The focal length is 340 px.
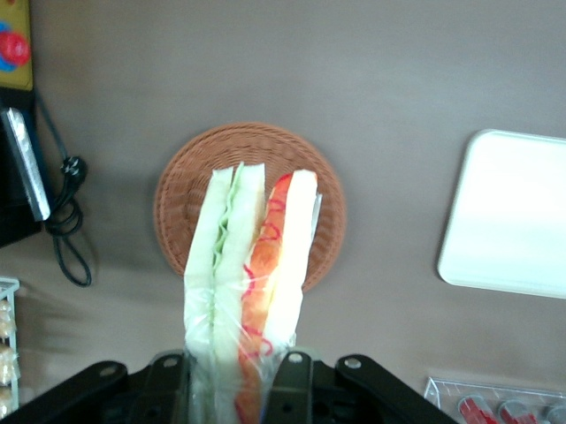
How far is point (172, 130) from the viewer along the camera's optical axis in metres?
0.548

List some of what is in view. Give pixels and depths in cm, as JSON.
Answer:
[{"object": "sandwich", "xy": [251, 265], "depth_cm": 12.9}, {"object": "round reddish-brown wicker basket", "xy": [176, 199], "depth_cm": 54.5}]

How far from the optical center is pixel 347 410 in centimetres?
10.4

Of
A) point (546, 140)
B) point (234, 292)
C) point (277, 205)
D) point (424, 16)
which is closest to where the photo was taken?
point (234, 292)

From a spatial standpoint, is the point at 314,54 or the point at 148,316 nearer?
the point at 314,54

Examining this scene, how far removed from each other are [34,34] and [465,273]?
2.609 ft

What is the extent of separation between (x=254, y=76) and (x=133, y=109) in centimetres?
19.8

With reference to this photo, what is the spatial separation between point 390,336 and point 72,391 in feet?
2.044

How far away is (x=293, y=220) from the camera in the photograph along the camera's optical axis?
0.478 ft

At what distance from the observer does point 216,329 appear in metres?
0.120

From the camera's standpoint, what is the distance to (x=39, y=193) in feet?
1.617

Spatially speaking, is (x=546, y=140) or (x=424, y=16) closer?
(x=424, y=16)

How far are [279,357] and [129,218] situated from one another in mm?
539

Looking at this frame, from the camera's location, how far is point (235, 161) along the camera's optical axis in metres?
0.546

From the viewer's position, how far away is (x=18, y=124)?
45.9 centimetres

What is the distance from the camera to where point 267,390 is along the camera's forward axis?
11.2cm

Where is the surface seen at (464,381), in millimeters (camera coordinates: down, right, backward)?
(319, 347, -660)

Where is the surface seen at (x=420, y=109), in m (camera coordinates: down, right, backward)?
(-0.169, 0.212, -0.536)
